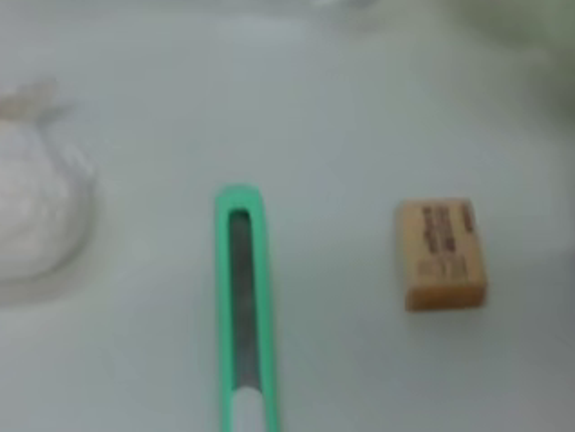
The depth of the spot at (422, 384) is 29.3 cm.
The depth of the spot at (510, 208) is 33.4 cm.
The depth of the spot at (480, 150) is 35.1 cm.
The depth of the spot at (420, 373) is 29.6 cm.
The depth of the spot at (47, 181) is 30.2 cm.
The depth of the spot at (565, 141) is 35.2 cm.
